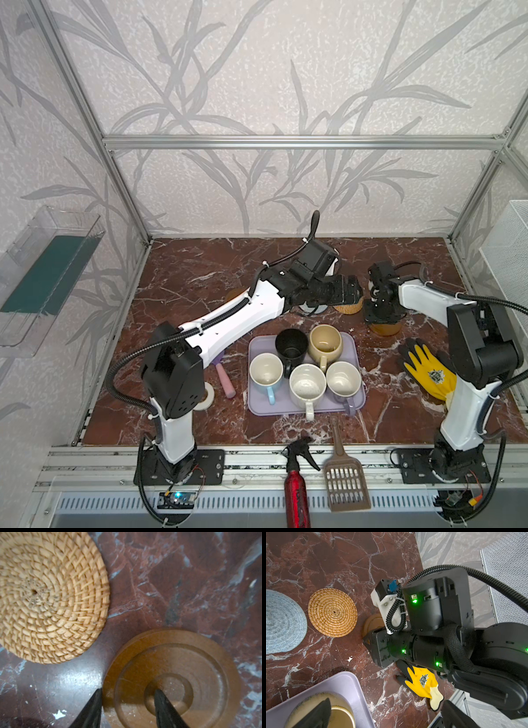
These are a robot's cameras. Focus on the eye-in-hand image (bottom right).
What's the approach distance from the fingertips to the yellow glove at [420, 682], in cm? ~22.8 cm
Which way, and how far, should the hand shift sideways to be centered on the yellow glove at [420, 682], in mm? Right 117 mm
